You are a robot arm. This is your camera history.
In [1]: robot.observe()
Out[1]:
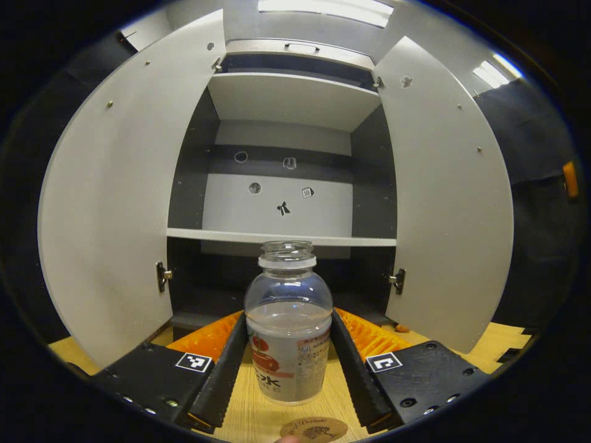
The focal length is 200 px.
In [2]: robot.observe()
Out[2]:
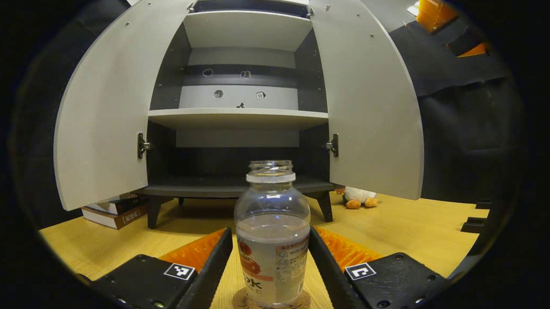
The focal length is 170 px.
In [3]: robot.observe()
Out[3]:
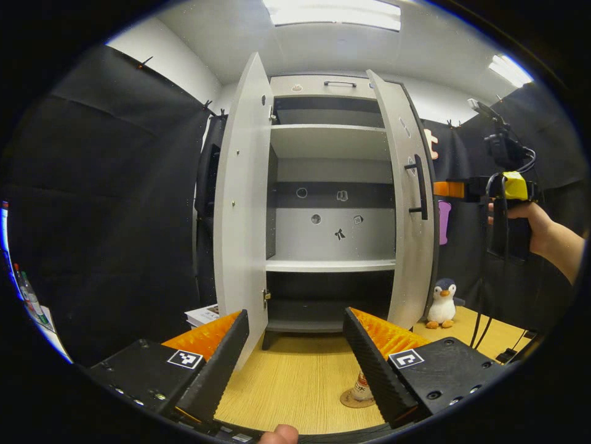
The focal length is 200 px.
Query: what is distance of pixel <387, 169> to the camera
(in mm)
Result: 734 millimetres
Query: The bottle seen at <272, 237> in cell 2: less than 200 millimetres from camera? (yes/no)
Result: yes
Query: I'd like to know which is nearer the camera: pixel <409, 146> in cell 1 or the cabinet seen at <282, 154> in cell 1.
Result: pixel <409, 146> in cell 1
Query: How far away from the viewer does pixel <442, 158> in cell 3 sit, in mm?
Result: 862 millimetres
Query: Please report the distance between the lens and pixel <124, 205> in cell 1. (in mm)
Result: 167 millimetres
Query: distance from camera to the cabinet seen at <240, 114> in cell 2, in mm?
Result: 368 millimetres
